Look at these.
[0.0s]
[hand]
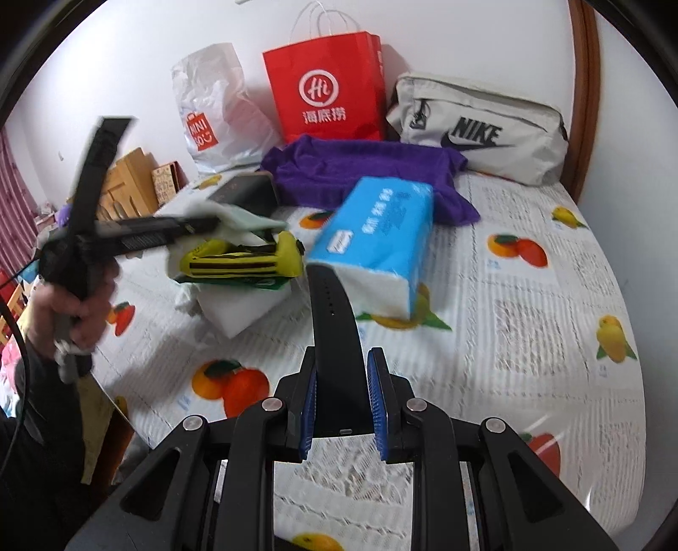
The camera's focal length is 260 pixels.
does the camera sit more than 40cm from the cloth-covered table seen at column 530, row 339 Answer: no
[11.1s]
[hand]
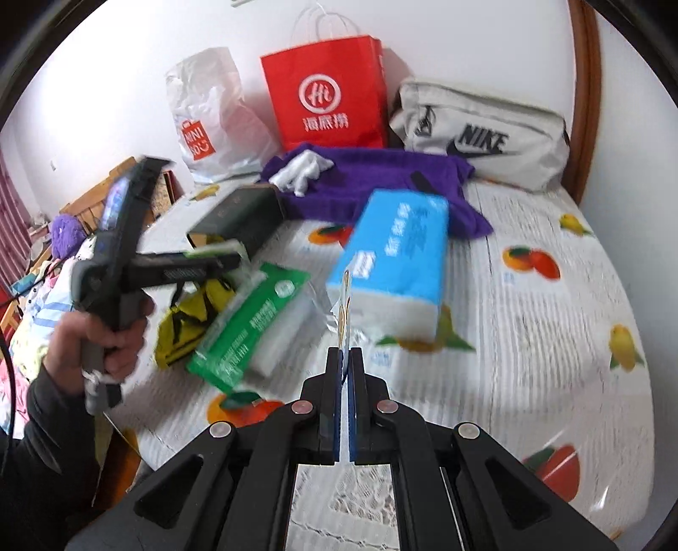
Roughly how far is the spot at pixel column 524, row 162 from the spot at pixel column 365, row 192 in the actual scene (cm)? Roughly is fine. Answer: 30cm
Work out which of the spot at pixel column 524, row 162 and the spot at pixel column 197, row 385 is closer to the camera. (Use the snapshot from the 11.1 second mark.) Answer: the spot at pixel column 197, row 385
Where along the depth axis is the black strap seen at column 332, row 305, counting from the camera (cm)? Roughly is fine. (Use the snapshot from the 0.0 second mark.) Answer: 15cm
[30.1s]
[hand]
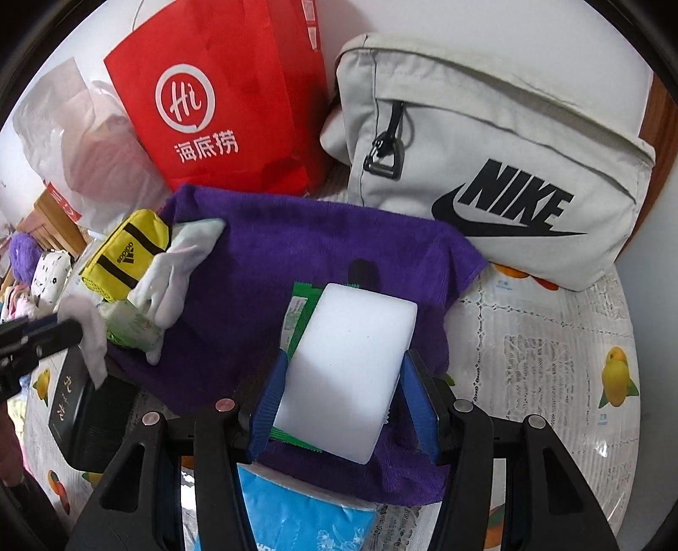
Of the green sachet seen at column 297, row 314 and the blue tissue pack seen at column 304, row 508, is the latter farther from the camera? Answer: no
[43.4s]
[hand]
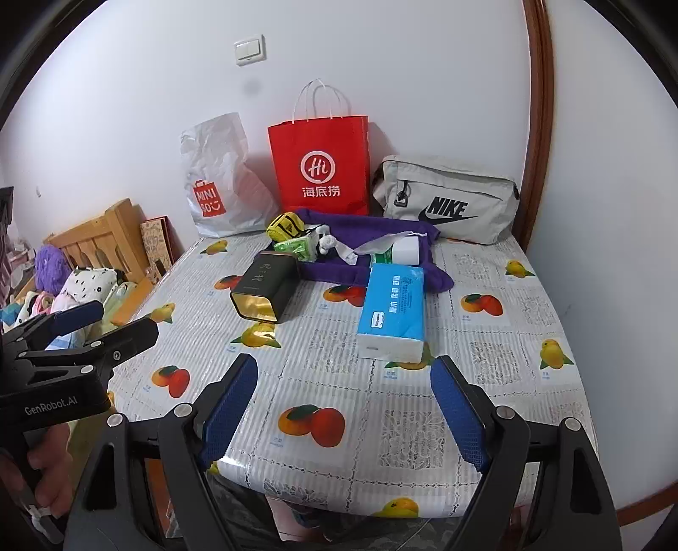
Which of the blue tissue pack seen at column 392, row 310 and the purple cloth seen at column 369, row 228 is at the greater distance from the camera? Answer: the purple cloth
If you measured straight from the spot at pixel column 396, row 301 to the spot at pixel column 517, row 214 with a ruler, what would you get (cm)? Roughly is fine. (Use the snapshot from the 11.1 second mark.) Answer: 30cm
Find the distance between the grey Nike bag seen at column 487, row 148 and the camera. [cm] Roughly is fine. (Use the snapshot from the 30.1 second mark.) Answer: 15cm
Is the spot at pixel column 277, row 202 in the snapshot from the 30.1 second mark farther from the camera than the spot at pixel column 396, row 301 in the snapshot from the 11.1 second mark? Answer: yes
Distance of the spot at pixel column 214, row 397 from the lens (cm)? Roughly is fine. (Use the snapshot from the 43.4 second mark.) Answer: 8cm
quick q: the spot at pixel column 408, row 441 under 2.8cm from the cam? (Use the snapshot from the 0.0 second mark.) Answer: no
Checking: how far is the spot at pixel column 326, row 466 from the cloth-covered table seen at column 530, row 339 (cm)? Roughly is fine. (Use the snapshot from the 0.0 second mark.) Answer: 20cm
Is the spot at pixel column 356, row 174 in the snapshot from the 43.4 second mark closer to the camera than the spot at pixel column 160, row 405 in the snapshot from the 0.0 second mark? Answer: no
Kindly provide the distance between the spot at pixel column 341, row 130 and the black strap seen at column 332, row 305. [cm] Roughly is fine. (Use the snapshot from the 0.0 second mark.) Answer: 48cm
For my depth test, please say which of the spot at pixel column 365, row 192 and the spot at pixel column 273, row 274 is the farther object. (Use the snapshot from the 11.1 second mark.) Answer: the spot at pixel column 365, row 192
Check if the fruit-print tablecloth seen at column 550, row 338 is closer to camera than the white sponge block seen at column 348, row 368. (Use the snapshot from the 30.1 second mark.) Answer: no
